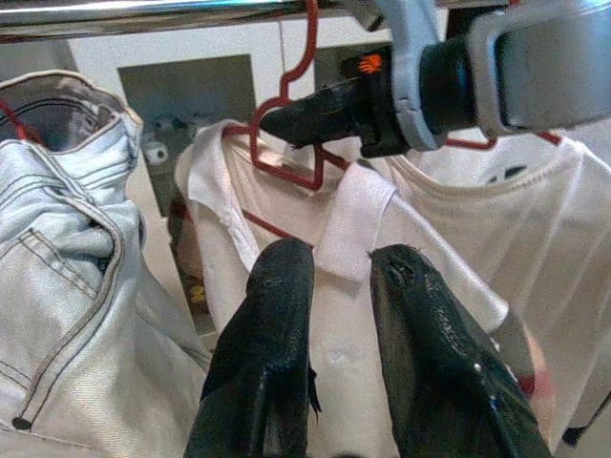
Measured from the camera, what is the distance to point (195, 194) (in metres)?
0.325

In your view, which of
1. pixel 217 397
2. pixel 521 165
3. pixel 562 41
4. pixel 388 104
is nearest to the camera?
pixel 217 397

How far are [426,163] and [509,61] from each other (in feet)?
0.662

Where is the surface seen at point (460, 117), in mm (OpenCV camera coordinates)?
(77, -56, 195)

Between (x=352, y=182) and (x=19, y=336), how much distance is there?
8.17 inches

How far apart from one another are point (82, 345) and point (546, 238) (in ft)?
1.201

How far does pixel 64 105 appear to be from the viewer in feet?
0.892

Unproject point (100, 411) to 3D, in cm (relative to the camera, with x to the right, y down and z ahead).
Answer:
(-10.5, 9.3, 19.3)

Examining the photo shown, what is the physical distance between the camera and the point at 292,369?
0.062 m

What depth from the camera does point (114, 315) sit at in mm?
181

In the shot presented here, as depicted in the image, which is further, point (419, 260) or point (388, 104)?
point (388, 104)

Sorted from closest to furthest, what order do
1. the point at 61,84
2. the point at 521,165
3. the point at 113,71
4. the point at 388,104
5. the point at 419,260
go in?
the point at 419,260 < the point at 388,104 < the point at 61,84 < the point at 521,165 < the point at 113,71

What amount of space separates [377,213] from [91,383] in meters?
0.188

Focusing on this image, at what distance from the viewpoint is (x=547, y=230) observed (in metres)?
0.346

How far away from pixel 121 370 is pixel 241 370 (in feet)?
0.510

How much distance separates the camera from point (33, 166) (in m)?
0.204

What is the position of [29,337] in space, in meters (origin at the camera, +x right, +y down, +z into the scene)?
(-0.135, 0.053, 0.186)

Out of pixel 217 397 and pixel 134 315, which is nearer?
pixel 217 397

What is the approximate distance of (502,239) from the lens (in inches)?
14.18

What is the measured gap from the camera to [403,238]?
0.849 ft

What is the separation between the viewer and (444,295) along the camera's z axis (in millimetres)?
73

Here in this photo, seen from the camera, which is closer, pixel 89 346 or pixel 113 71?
pixel 89 346

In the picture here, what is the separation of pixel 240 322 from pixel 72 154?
0.209 m
